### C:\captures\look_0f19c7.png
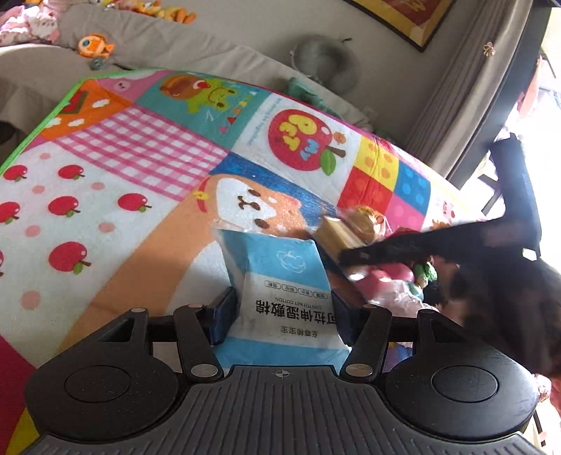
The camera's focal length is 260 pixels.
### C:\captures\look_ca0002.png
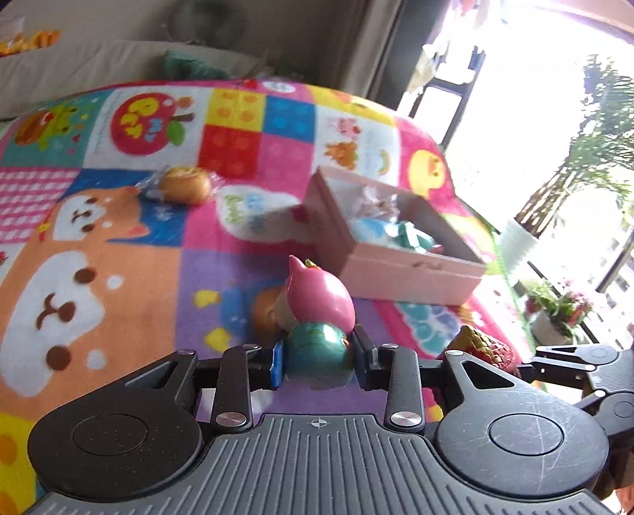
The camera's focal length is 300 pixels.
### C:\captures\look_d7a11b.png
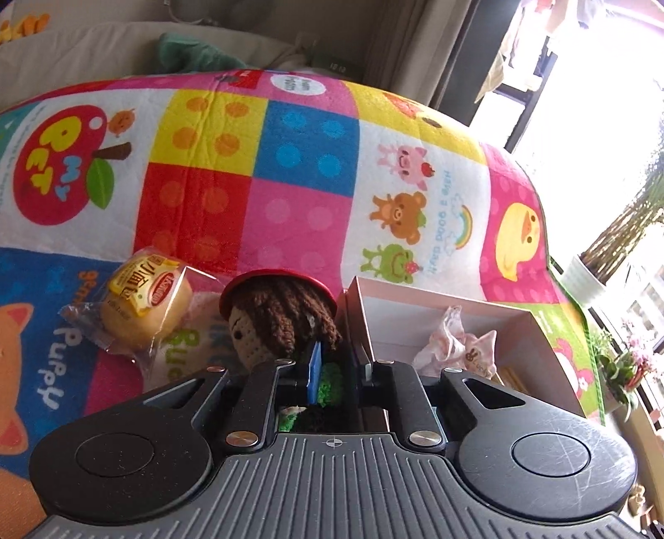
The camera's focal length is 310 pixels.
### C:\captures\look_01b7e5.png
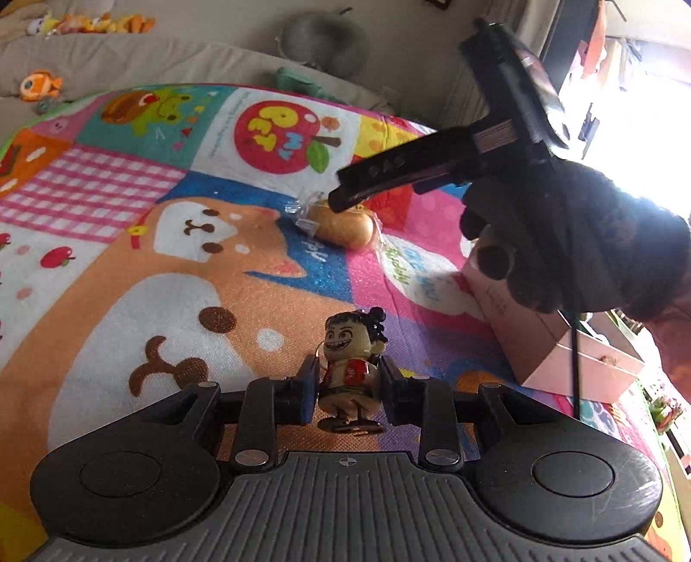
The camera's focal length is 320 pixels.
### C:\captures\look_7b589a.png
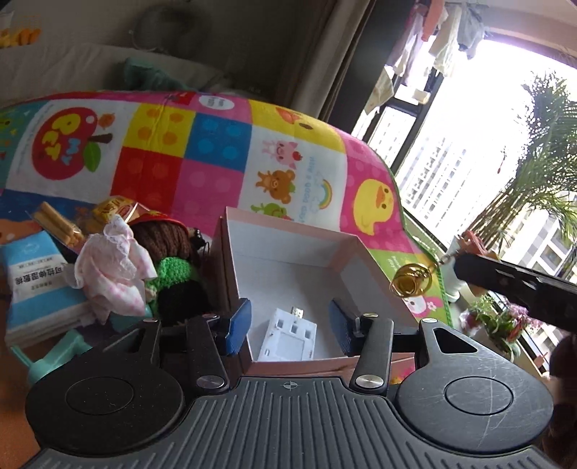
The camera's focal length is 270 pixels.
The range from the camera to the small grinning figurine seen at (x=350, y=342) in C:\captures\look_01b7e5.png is 14.4 cm.
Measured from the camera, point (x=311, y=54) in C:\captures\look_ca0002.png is 103.5 cm away.
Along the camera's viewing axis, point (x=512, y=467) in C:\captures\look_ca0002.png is 3.9 cm out.
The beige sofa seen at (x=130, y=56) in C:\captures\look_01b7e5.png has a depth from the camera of 70.6 cm.
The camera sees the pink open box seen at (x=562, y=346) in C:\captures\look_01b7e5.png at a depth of 21.8 cm.
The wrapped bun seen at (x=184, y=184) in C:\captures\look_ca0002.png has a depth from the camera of 32.9 cm.
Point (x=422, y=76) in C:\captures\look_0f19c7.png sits 106.2 cm from the camera.
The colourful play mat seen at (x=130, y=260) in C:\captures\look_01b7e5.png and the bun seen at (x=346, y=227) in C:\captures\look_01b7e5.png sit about 19.5 cm from each other.
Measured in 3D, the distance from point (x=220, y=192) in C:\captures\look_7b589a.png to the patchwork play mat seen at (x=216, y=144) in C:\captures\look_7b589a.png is 7.7 cm.
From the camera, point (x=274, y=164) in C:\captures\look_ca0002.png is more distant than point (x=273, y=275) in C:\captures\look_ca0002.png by 18.6 cm.
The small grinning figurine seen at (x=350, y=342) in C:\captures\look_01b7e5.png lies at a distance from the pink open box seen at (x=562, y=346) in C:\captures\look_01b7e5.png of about 19.0 cm.
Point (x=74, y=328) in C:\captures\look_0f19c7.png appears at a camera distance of 9.8 cm.
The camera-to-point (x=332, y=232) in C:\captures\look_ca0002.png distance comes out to 32.0 cm.
